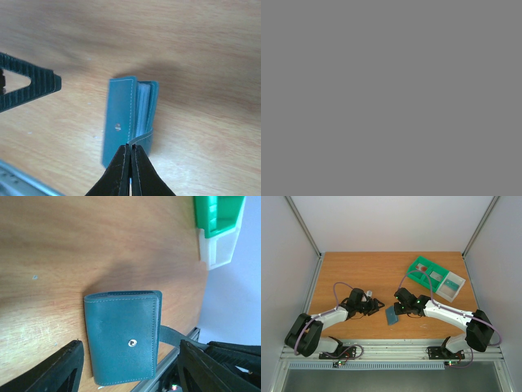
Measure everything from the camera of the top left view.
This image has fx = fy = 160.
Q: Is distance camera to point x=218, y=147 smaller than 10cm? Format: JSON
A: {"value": false}
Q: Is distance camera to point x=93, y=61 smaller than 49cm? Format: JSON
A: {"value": true}
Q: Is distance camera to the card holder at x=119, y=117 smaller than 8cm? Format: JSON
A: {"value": false}
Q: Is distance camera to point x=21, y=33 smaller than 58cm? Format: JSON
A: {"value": true}
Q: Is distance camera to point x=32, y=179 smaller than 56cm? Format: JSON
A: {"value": true}
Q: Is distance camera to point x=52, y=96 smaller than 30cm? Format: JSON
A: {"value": true}
